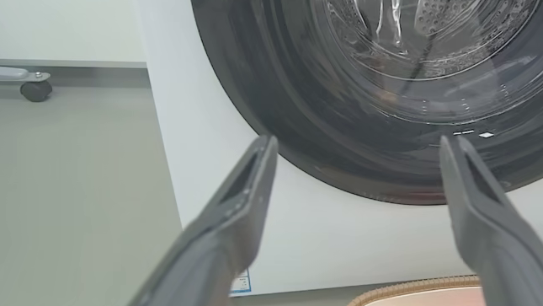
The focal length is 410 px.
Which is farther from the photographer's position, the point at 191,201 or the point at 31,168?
the point at 31,168

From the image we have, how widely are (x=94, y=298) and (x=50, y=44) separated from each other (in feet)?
2.775

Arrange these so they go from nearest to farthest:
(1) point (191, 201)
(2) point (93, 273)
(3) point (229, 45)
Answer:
(3) point (229, 45) → (1) point (191, 201) → (2) point (93, 273)

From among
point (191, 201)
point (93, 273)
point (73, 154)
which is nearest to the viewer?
point (191, 201)

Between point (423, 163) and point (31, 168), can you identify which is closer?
point (423, 163)

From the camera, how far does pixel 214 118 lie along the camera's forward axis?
466 mm

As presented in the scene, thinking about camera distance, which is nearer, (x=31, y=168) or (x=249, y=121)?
(x=249, y=121)

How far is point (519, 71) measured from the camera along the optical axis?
43.1 centimetres

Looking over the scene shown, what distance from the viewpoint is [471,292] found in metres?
0.480

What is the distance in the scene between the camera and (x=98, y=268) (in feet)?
2.438

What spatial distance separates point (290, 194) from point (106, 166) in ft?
1.899

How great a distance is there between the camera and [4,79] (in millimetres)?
1268

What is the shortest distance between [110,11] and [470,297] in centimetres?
112.4

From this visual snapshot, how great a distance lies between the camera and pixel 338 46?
0.421m

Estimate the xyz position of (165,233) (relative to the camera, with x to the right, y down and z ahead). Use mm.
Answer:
(-182, 143, 785)

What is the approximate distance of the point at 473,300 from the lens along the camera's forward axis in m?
0.488

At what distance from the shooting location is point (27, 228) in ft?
2.715

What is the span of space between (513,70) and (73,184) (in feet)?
2.795

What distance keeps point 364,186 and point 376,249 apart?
0.569 ft

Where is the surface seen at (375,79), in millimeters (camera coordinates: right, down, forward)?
(116, -81, 440)

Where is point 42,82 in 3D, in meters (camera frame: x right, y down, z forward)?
(-0.620, -0.197, 1.251)

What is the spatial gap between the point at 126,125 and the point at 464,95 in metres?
0.876

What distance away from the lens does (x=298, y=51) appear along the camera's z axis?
40.8 cm
